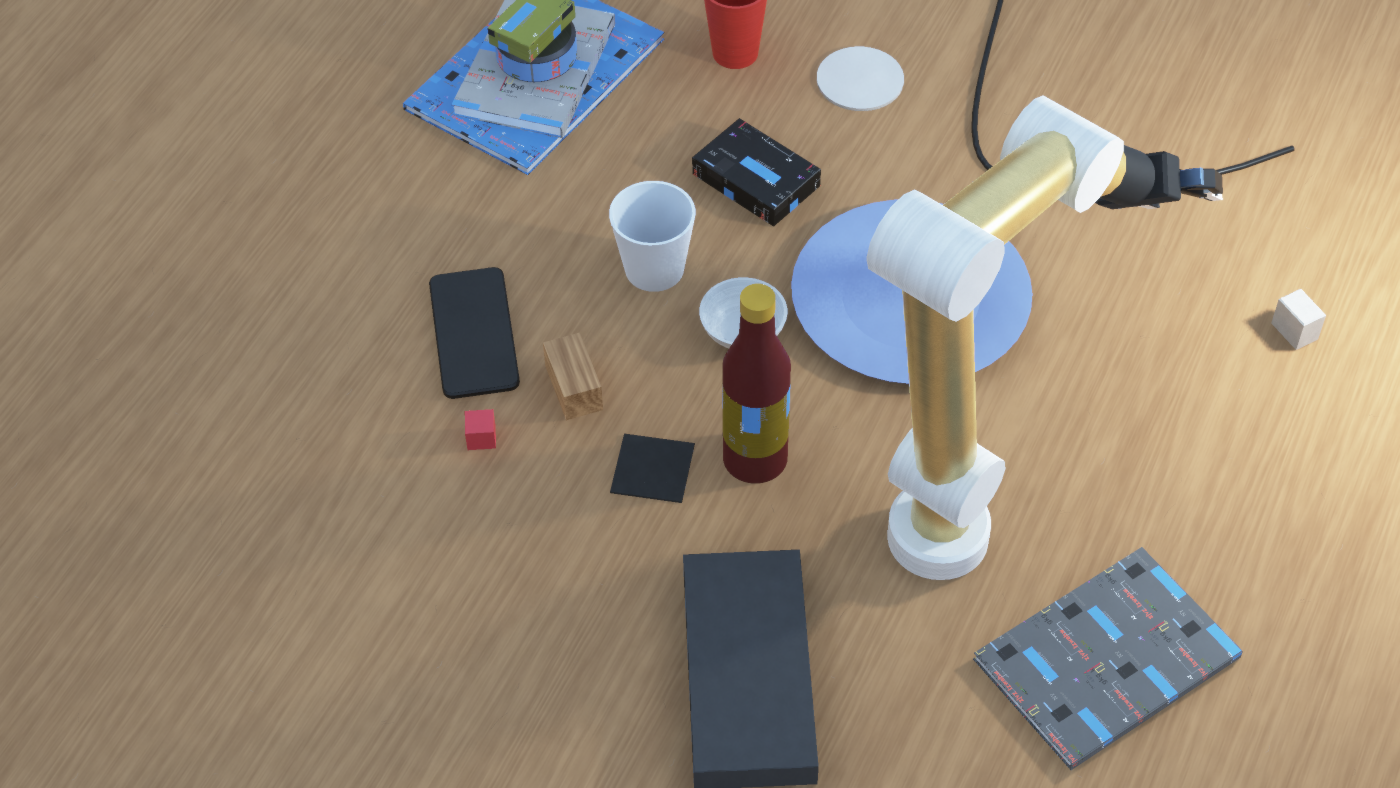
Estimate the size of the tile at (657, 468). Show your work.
Physical size ≈ 6.7 cm
Opposite edges: (617, 463), (688, 473)
Size in the image = √((688 - 617)² + (473 - 463)²) = 72 px
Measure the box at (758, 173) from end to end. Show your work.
Physical size ≈ 11.5 cm
Opposite edges: (710, 142), (802, 201)
Size in the image = √((802 - 710)² + (201 - 142)²) = 109 px
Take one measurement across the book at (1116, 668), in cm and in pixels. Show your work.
Physical size ≈ 13.2 cm
Opposite edges: (1067, 594), (1149, 717)
Size in the image = √((1149 - 1067)² + (717 - 594)²) = 148 px
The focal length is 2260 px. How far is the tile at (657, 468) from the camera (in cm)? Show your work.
Depth = focal length · physical size / size in the image = 2260 · 6.7 / 72 = 210.3 cm
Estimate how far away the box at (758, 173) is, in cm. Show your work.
Depth = focal length · physical size / size in the image = 2260 · 11.5 / 109 = 238.4 cm
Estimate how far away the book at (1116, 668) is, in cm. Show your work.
Depth = focal length · physical size / size in the image = 2260 · 13.2 / 148 = 201.6 cm
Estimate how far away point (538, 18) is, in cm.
232.1
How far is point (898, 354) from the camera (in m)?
2.148
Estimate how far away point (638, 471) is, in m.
2.075
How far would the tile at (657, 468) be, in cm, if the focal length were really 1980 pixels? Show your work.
Depth = focal length · physical size / size in the image = 1980 · 6.7 / 72 = 184.2 cm
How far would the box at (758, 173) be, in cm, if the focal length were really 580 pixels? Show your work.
Depth = focal length · physical size / size in the image = 580 · 11.5 / 109 = 61.2 cm
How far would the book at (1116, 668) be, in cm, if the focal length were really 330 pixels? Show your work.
Depth = focal length · physical size / size in the image = 330 · 13.2 / 148 = 29.4 cm
